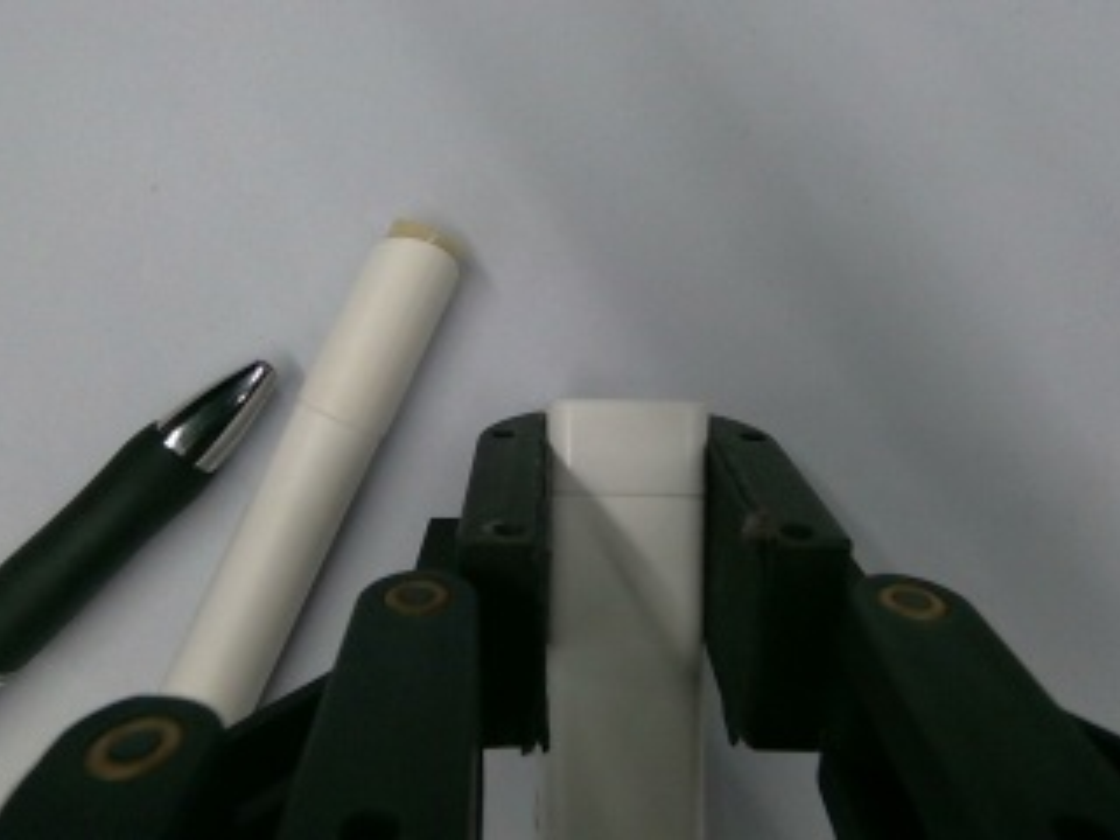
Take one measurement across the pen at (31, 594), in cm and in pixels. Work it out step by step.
True size ≈ 1.1 cm
Opposite edges: (3, 564), (61, 625)
Apparent size = sqrt((61 - 3)^2 + (625 - 564)^2) = 84 px
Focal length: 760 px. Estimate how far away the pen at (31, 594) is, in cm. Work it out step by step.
Distance = focal length * true size / apparent size = 760 * 1.1 / 84 = 10.0 cm
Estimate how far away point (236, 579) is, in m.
0.102
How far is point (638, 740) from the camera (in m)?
0.085
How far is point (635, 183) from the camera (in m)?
0.114
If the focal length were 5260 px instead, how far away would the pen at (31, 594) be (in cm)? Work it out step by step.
Distance = focal length * true size / apparent size = 5260 * 1.1 / 84 = 68.9 cm
